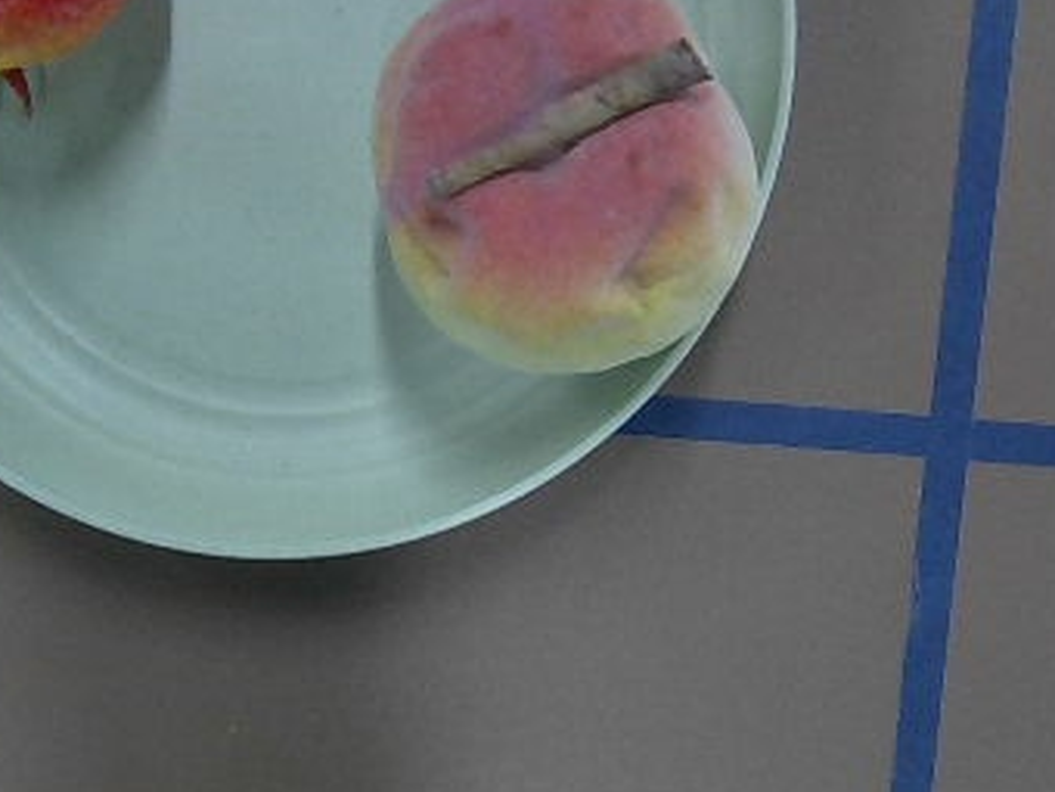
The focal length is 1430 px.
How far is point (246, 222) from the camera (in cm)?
34.1
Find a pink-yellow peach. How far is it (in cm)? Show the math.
Location: (563, 240)
Endpoints: (391, 251), (719, 87)
Size in pixels = √((719 − 391)² + (251 − 87)²) = 367 px
True size ≈ 7.1 cm
Depth = focal length × true size ÷ size in pixels = 1430 × 7.1 ÷ 367 = 27.7 cm
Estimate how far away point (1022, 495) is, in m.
0.345
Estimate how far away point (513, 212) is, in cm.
27.0
